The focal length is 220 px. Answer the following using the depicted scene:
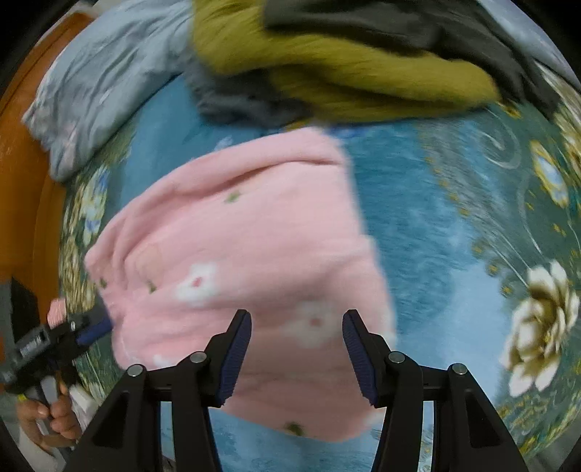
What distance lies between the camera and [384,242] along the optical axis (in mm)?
185

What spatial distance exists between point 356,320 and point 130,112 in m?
0.65

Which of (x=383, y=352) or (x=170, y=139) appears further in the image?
(x=170, y=139)

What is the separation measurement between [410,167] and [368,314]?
0.14 m

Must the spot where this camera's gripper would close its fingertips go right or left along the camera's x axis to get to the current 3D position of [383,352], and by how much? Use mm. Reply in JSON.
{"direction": "right", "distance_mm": 36}

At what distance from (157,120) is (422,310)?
1.715ft

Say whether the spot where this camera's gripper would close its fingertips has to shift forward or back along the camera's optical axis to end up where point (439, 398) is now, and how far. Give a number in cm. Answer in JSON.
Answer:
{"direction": "back", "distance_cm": 7.1}

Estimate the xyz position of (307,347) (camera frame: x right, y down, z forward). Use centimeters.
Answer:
(1.0, 6.8, 14.7)

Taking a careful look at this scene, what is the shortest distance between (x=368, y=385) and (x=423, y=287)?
0.13 m

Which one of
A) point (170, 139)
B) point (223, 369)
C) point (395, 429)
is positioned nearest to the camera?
point (395, 429)

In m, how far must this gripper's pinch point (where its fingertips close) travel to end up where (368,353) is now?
0.06

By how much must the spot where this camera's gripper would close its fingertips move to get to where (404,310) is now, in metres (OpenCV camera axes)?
(0.096, 0.015, 0.042)

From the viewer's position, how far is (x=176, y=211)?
18.6cm

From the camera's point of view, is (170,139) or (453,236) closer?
(453,236)

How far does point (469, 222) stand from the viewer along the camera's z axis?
0.513ft

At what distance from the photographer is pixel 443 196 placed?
0.17 m

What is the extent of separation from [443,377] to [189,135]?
0.37 metres

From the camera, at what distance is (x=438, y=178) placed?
0.17m

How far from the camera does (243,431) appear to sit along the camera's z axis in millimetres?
189

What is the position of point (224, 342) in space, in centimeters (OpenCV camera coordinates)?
(-2.9, 3.9, 8.7)

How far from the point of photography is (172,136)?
295mm

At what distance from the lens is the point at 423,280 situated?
6.66 inches

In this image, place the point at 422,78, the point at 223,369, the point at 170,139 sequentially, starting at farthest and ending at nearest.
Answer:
the point at 170,139
the point at 422,78
the point at 223,369

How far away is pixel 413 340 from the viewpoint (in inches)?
6.38

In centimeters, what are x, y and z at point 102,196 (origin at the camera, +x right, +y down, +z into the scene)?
(-47.1, -13.3, 39.8)

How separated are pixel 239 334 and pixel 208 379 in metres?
0.03

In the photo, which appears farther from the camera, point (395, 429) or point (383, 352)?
point (383, 352)
